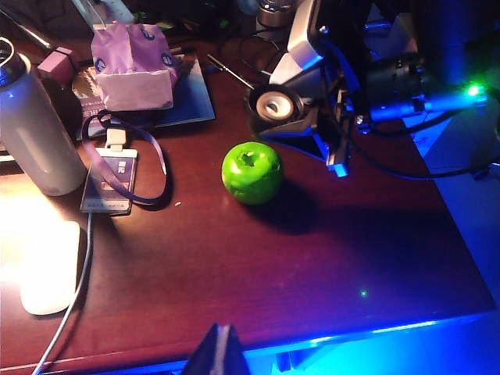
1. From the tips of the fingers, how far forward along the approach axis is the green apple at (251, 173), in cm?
About 32.6 cm
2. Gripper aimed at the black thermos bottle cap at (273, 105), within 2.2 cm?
No
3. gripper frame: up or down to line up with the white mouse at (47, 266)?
Down
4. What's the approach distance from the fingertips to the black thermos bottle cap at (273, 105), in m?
About 0.319 m
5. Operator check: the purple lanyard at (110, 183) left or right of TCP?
Left
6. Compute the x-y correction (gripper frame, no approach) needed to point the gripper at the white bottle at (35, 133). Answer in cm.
23.0 cm to the left / 5.4 cm down
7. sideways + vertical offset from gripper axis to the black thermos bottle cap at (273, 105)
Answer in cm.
2.4 cm to the right / 3.0 cm down
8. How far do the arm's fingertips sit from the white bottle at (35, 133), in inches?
About 14.9 in
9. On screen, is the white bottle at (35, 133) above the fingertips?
Yes
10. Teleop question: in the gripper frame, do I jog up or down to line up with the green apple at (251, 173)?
Down
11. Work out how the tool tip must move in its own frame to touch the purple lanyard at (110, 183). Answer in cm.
19.1 cm to the left / 14.8 cm down / 35.7 cm forward
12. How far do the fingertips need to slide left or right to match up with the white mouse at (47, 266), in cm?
23.3 cm to the left
